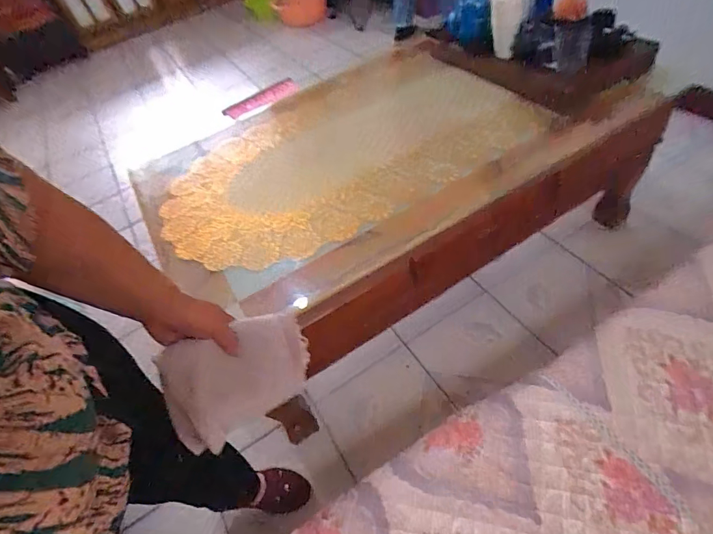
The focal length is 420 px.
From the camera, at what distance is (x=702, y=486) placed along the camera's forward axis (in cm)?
54.3

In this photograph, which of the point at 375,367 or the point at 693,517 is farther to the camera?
the point at 375,367

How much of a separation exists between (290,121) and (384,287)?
0.582 m

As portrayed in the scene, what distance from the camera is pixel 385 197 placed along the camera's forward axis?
90.8 cm

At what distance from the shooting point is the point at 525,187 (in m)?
0.807

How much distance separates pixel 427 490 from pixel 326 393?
532 mm

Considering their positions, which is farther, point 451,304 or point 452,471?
point 451,304

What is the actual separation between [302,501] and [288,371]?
1.768 ft

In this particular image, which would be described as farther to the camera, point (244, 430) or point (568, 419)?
point (244, 430)

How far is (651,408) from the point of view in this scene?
616 millimetres

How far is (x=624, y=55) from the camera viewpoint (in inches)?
41.21

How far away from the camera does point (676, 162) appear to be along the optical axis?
61.21 inches

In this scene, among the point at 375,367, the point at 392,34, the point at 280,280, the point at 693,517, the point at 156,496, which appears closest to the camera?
the point at 693,517

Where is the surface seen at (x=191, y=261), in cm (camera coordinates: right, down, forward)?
(-34.3, -1.2, 90.8)

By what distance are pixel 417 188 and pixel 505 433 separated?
0.507 meters

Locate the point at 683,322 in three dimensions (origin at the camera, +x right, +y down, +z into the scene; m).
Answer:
(0.559, 0.095, 0.688)

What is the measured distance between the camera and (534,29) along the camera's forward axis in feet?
3.225

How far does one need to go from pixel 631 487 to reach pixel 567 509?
9.3 cm

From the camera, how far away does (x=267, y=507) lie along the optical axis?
3.210 ft

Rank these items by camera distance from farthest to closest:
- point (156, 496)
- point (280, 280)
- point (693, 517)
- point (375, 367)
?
1. point (375, 367)
2. point (156, 496)
3. point (280, 280)
4. point (693, 517)

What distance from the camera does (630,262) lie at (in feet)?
4.177

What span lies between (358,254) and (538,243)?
0.637 metres

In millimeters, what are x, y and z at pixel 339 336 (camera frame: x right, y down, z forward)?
(-34, 143, 878)
